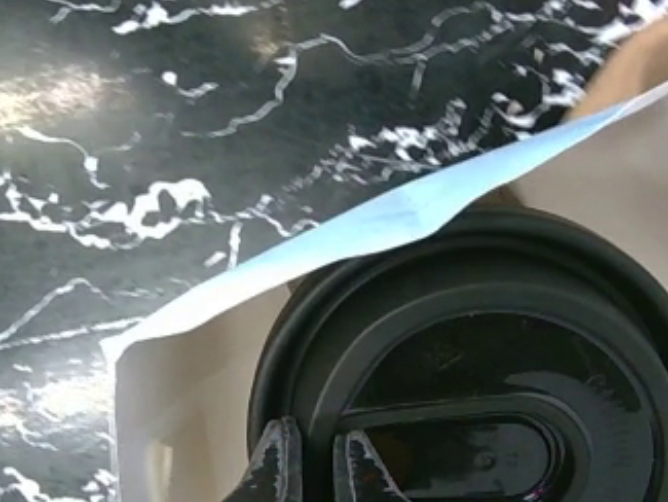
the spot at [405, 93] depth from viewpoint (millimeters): 401
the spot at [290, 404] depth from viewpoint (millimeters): 147
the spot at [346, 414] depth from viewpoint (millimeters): 139
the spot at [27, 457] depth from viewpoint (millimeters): 406
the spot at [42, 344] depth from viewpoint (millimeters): 407
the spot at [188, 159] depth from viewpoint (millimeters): 405
